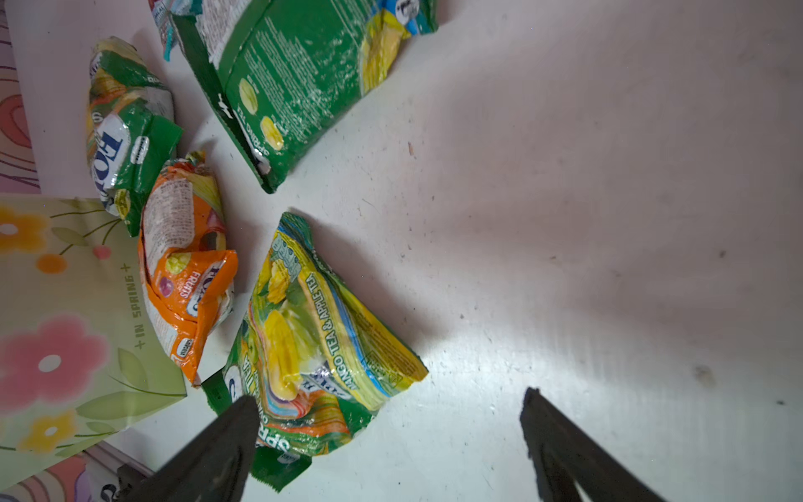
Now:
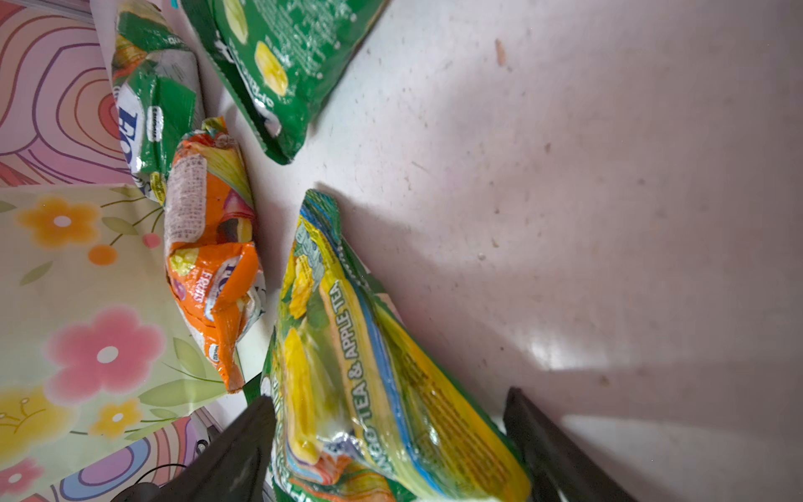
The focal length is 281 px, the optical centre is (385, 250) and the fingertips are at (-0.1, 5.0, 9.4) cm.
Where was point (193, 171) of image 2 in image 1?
[182, 192]
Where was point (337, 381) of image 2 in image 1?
[315, 333]
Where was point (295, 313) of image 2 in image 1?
[275, 300]
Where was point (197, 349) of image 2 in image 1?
[146, 357]
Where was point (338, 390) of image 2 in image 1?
[315, 339]
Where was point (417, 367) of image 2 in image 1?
[366, 320]
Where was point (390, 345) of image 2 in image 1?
[349, 309]
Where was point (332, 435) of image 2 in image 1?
[311, 369]
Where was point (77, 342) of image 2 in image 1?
[20, 348]
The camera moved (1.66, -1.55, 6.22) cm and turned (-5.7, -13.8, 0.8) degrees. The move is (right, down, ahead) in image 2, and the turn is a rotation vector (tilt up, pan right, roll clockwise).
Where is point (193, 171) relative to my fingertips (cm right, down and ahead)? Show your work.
Match in image 1: (182, 192)
Lens distortion: small
With the camera's turn undone = (182, 192) rotated by (5.7, 13.8, -0.8) degrees = (267, 174)
Shift in x = 267 - 193 = 74 px
Pixels from centre = 267 - 385 = -118 px
Depth = (focal length × move right - pixels from centre × move ahead) / shift = (281 × 1.66 - (-118) × 6.22) / 74 = (466.46 - (-733.96)) / 74 = 1200.42 / 74 = 16.2 cm
Right of the camera ≈ -11.0 cm
Down from the camera ≈ -4.2 cm
Offset = (right, down, depth) - fingertips = (-11.0, -4.2, 16.2) - (-0.1, 5.0, 9.4) = (-10.9, -9.2, 6.8) cm
Between the fingers? no
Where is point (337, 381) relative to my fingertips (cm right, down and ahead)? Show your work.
Match in image 1: (315, 333)
Lens distortion: small
With the camera's turn undone = (315, 333) rotated by (5.7, 13.8, -0.8) degrees = (386, 302)
Shift in y = 302 - 381 = -79 px
Pixels from centre = 302 - 250 = 52 px
Depth = (focal length × move down - pixels from centre × move ahead) / shift = (281 × (-1.55) - 52 × 6.22) / (-79) = (-435.55 - 323.44) / (-79) = -758.99 / (-79) = 9.6 cm
Right of the camera ≈ -1.6 cm
Down from the camera ≈ 4.2 cm
Offset = (right, down, depth) - fingertips = (-1.6, 4.2, 9.6) - (-0.1, 5.0, 9.4) = (-1.5, -0.8, 0.2) cm
Between the fingers? maybe
